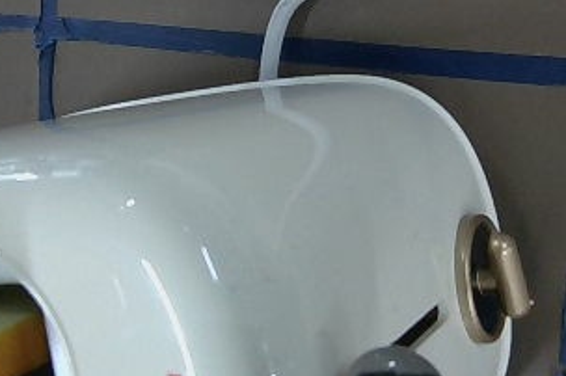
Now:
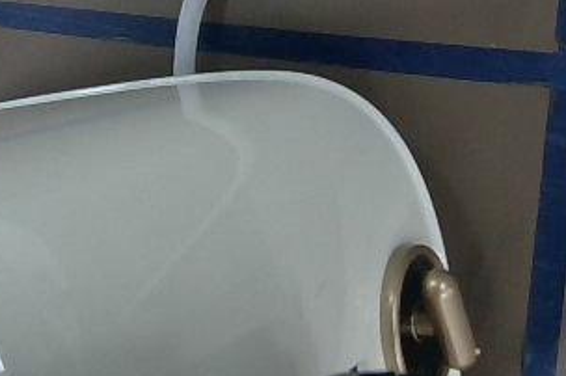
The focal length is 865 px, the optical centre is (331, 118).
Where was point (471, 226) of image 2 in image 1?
[518, 207]
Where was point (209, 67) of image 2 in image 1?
[291, 73]
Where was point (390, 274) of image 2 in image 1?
[461, 235]
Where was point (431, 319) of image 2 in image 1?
[493, 274]
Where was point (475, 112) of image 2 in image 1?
[522, 110]
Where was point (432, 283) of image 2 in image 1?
[495, 243]
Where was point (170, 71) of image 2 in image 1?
[256, 77]
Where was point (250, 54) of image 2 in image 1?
[325, 64]
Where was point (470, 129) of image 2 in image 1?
[517, 124]
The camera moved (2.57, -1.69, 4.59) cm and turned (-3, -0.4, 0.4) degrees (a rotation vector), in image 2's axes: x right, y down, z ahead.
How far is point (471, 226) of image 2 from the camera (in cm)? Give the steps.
In image 1: (518, 207)
Lens distortion: small
Corrected for the turn = (518, 207) rotated by (3, 0.4, -0.4) degrees = (524, 160)
Disparity in y = 160 - 226 = -66 px
Pixels from centre = 160 - 118 = 42 px
Depth = (focal length × move down - pixels from centre × move ahead) / disparity = (865 × (-1.69) - 42 × 4.59) / (-66) = (-1461.85 - 192.78) / (-66) = -1654.63 / (-66) = 25.1 cm
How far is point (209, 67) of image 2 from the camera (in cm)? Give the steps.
In image 1: (291, 73)
Lens distortion: small
Corrected for the turn = (291, 73) rotated by (3, 0.4, -0.4) degrees = (296, 28)
Disparity in x = 296 - 209 = 87 px
Pixels from centre = 296 - 331 = -35 px
Depth = (focal length × move right - pixels from centre × move ahead) / disparity = (865 × 2.57 - (-35) × 4.59) / 87 = (2223.05 - (-160.65)) / 87 = 2383.7 / 87 = 27.4 cm
